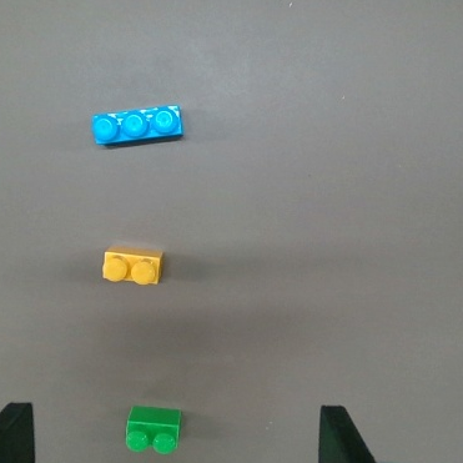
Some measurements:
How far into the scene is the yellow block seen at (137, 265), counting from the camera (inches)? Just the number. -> 21.0
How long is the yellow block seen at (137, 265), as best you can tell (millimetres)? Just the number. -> 63
